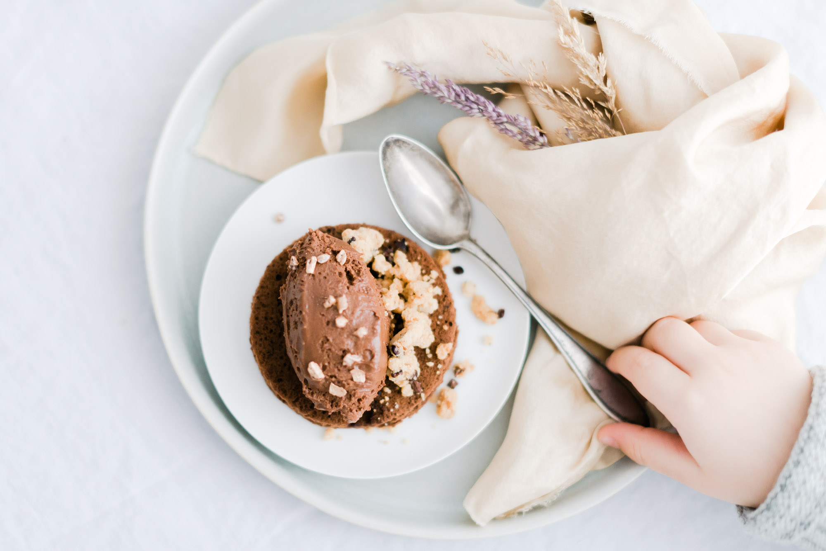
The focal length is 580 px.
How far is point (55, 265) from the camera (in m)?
0.254
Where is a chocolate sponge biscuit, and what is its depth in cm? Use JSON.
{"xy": [284, 369], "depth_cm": 22.9}
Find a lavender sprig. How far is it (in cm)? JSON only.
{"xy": [474, 105], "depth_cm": 22.4}
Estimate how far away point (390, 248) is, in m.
0.235
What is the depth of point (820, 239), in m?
0.221
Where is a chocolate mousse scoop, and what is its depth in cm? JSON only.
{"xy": [333, 326], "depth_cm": 19.3}
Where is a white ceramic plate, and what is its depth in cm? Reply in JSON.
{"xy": [337, 206], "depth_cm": 24.5}
